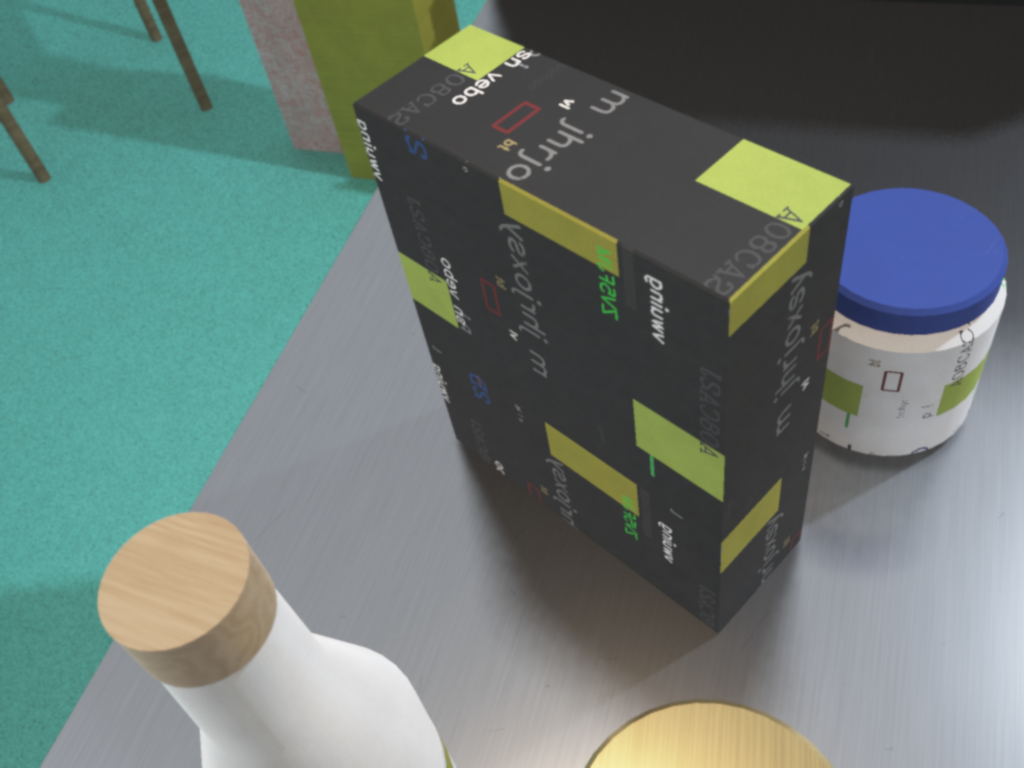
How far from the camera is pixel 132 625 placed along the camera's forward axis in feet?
0.618

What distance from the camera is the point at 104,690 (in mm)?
438

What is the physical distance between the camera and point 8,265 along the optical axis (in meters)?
1.991

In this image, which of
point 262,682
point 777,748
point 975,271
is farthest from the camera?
point 975,271

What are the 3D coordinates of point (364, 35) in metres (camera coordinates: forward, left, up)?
(1.727, 0.254, 0.601)

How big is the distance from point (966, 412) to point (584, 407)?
196 millimetres

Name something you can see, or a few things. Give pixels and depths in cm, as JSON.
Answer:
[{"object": "box", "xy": [616, 305], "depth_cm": 30.6}]

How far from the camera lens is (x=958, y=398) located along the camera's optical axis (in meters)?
0.428

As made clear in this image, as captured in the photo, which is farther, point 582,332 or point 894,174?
point 894,174

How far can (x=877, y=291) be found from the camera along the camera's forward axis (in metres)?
0.393

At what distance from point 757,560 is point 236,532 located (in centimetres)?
25.8

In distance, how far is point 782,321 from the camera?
0.297 meters

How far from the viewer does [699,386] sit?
0.988 ft

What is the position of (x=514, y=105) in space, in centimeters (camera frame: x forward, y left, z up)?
(33.3, -0.1, 9.3)

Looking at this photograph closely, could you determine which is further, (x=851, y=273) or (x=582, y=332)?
(x=851, y=273)

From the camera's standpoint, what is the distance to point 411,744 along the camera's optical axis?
0.256 metres

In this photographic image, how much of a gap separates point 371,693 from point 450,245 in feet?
0.565

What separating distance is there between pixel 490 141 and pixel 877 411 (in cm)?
21.5
